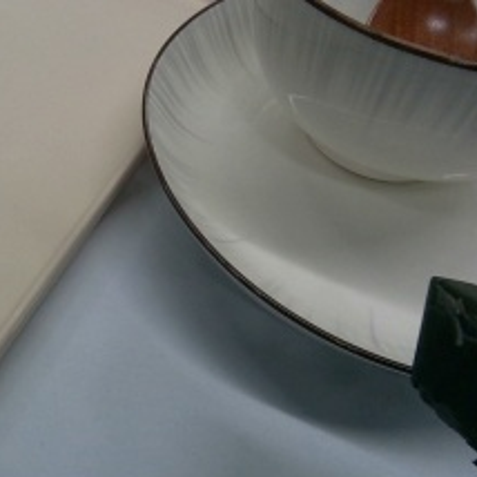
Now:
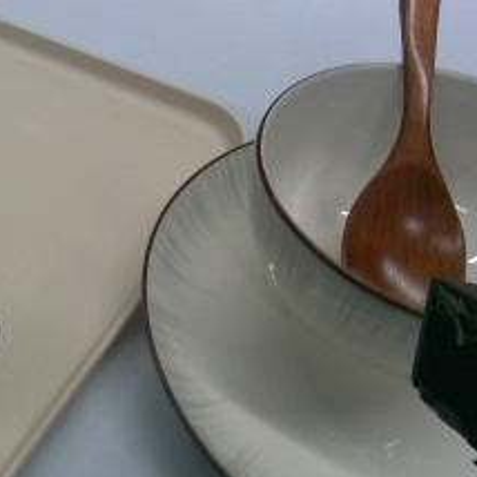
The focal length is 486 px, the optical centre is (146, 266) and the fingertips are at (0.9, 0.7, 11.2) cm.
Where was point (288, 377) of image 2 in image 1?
[307, 217]
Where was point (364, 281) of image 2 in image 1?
[401, 40]
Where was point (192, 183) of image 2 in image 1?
[187, 28]
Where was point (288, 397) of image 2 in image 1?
[310, 236]
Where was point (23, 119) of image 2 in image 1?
out of view
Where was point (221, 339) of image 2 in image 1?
[232, 184]
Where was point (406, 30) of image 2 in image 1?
out of view
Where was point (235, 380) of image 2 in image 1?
[250, 220]
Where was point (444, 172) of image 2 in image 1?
out of view
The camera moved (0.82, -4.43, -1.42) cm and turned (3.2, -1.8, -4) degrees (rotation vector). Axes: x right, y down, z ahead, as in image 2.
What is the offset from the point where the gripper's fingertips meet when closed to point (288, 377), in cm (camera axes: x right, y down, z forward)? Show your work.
Same point in image 1: (307, 217)
Lens distortion: small
With the camera's turn undone = (307, 217) rotated by (-3.2, 1.8, 4) degrees = (326, 256)
Disparity in y = 256 - 377 = -121 px
Pixels from centre = 256 - 266 = -10 px
Depth = (focal length × move down - pixels from centre × move ahead) / disparity = (486 × (-4.43) - (-10) × (-1.42)) / (-121) = (-2152.98 - 14.2) / (-121) = -2167.18 / (-121) = 17.9 cm
Right of the camera = (x - centre x) × depth / focal length = (288 - 146) × 17.9 / 486 = 5.2 cm
Down from the camera = (y - centre y) × depth / focal length = (377 - 266) × 17.9 / 486 = 4.1 cm
Offset = (right, down, depth) - fingertips = (5.2, 4.1, 17.9) - (0.9, 0.7, 11.2) = (4.3, 3.4, 6.7) cm
Between the fingers? no
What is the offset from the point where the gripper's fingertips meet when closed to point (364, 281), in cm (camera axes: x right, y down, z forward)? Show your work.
Same point in image 1: (401, 40)
Lens distortion: small
With the camera's turn undone = (401, 40) rotated by (-3.2, 1.8, 4) degrees = (429, 87)
Disparity in y = 87 - 281 = -194 px
Pixels from centre = 87 - 266 = -179 px
Depth = (focal length × move down - pixels from centre × move ahead) / disparity = (486 × (-4.43) - (-179) × (-1.42)) / (-194) = (-2152.98 - 254.18) / (-194) = -2407.16 / (-194) = 12.4 cm
Right of the camera = (x - centre x) × depth / focal length = (364 - 146) × 12.4 / 486 = 5.6 cm
Down from the camera = (y - centre y) × depth / focal length = (281 - 266) × 12.4 / 486 = 0.4 cm
Offset = (right, down, depth) - fingertips = (5.6, 0.4, 12.4) - (0.9, 0.7, 11.2) = (4.7, -0.3, 1.2) cm
Between the fingers? maybe
